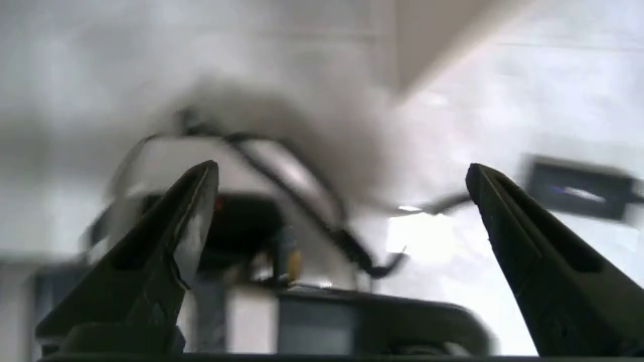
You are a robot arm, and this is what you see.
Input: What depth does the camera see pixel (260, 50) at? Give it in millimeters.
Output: ~745 mm
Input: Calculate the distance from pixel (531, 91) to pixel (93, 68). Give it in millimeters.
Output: ~1017 mm
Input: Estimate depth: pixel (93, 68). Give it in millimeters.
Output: ~821 mm
